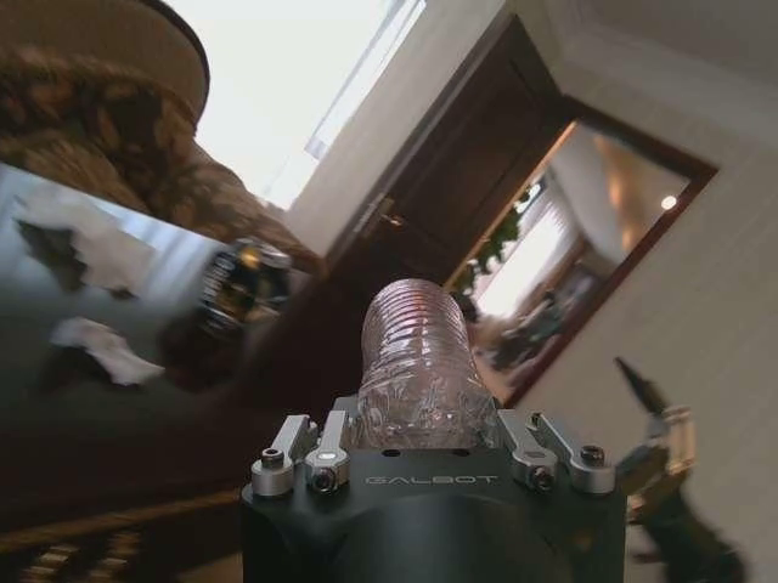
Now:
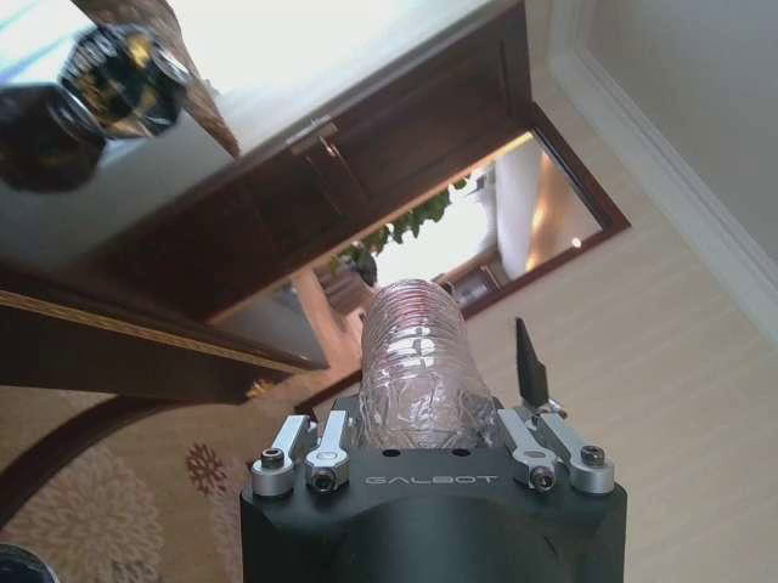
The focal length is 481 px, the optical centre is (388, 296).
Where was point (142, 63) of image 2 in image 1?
[253, 265]
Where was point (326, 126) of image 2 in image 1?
[383, 203]
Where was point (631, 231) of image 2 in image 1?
[722, 173]
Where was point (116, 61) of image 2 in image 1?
[235, 271]
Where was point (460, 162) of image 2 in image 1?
[516, 179]
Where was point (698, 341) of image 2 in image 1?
out of view
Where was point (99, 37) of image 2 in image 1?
[219, 259]
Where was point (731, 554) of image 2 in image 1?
out of view
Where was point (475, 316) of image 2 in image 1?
[590, 317]
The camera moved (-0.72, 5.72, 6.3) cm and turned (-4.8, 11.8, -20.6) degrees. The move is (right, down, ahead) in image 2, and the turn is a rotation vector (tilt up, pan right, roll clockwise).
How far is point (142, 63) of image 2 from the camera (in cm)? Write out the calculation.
Match in image 1: (253, 265)
Lens distortion: small
With the camera's turn undone = (253, 265) rotated by (4.8, -11.8, 20.6) degrees = (167, 152)
Shift in y = 152 - 63 = 89 px
Pixels from centre = 152 - 296 = -144 px
Depth = (focal length * move down - pixels from centre * move ahead) / shift = (481 * 5.72 - (-144) * 6.3) / 89 = (2751.32 - (-907.2)) / 89 = 3658.52 / 89 = 41.1 cm
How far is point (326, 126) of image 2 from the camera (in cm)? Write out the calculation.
Match in image 1: (383, 203)
Lens distortion: small
With the camera's turn undone = (383, 203) rotated by (4.8, -11.8, 20.6) degrees = (325, 146)
Shift in y = 146 - 126 = 20 px
Pixels from centre = 146 - 296 = -150 px
Depth = (focal length * move down - pixels from centre * move ahead) / shift = (481 * 5.72 - (-150) * 6.3) / 20 = (2751.32 - (-945)) / 20 = 3696.32 / 20 = 184.8 cm
